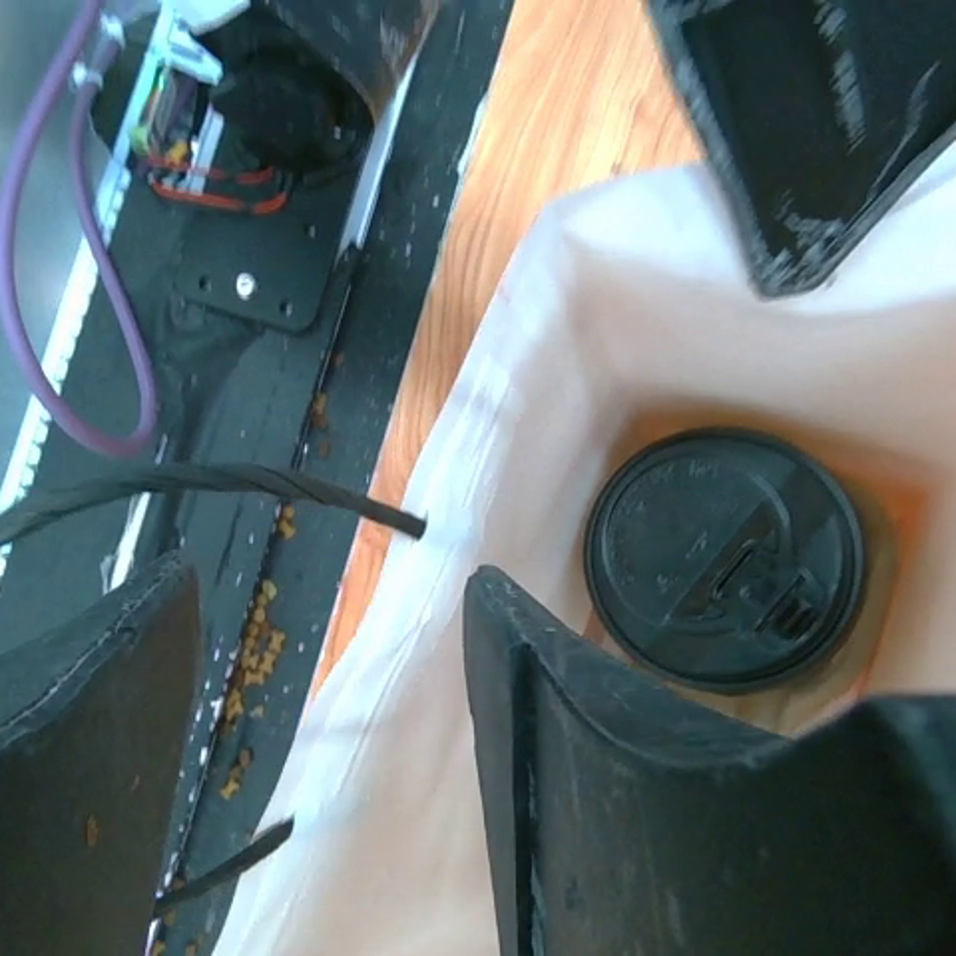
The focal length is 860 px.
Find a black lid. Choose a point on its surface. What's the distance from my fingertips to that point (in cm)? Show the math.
Where the fingertips would meet: at (329, 576), depth ≈ 14.9 cm
Black lid: at (727, 536), depth ≈ 28.2 cm
Ahead = object depth − fingertip depth = 28.2 − 14.9 = 13.3 cm
Right of the fingertips ≈ 12.6 cm
Down from the fingertips ≈ 0.3 cm
Total distance = √(ahead² + right² + down²) = √(13.3² + 12.6² + 0.3²) = 18.3 cm
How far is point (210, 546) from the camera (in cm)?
40.9
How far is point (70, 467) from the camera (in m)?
0.404
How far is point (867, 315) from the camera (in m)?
0.192
